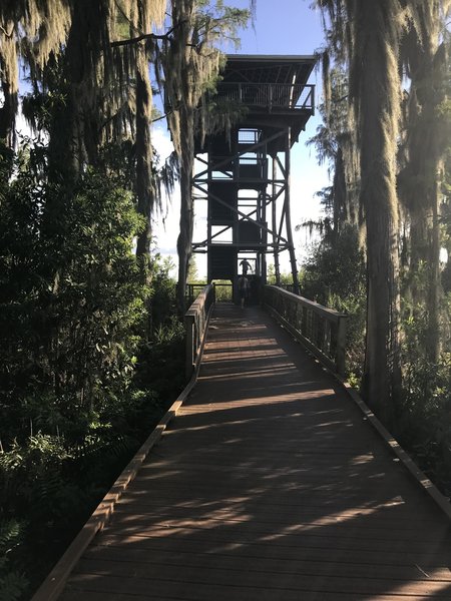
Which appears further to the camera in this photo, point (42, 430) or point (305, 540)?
point (42, 430)

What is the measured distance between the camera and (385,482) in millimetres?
4270

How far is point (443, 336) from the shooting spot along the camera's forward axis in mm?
7551

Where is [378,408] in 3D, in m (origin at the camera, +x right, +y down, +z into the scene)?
(2.22, 1.57, 6.81)

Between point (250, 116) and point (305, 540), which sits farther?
point (250, 116)

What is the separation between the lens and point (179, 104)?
13570 millimetres

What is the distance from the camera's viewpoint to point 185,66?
39.4 ft

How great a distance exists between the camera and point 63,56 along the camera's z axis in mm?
7766

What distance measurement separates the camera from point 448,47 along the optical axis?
26.9 feet

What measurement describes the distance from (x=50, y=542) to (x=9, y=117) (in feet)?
28.0

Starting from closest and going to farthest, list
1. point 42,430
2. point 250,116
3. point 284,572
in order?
point 284,572, point 42,430, point 250,116

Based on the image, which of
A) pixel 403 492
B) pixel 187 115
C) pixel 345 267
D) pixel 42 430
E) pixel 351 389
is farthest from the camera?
pixel 345 267

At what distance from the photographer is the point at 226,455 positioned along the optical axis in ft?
16.0

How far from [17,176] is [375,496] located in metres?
5.06

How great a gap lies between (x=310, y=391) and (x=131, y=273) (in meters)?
3.29

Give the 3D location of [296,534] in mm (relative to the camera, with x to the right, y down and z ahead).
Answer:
(512, 1696, 3398)

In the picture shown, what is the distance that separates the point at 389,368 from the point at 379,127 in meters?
3.49

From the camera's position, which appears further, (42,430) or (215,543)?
(42,430)

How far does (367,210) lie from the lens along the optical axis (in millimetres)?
6938

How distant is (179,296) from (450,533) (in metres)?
12.5

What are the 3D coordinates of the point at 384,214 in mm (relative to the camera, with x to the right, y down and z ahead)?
(2288, -1234, 6754)

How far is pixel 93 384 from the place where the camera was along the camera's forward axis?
6137 mm

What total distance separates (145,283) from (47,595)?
181 inches
